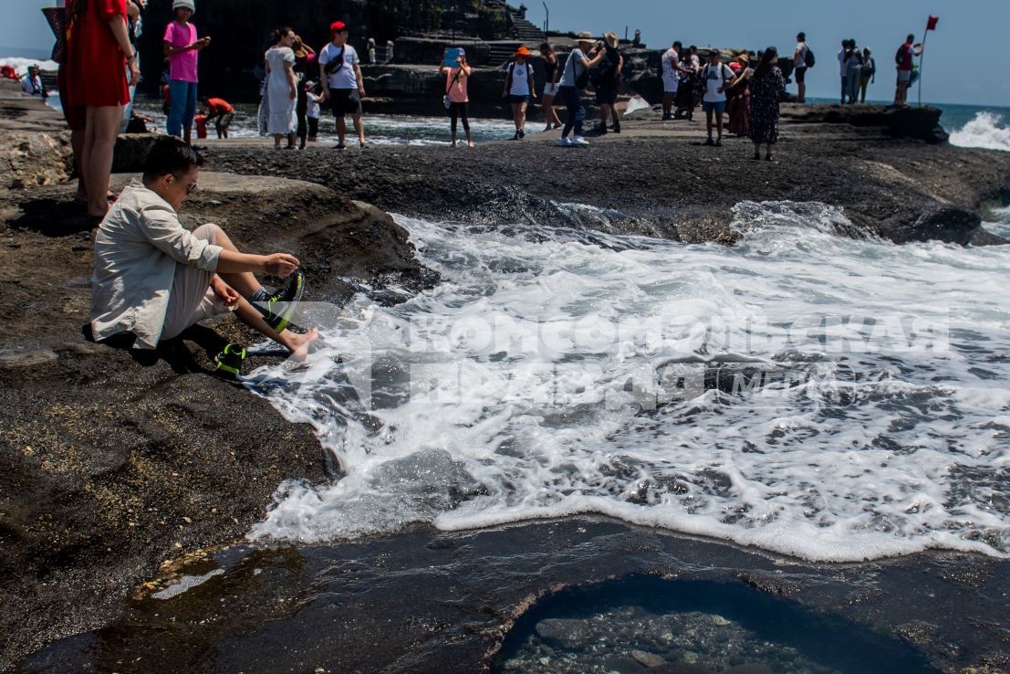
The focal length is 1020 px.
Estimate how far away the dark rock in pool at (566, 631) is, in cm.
320.7
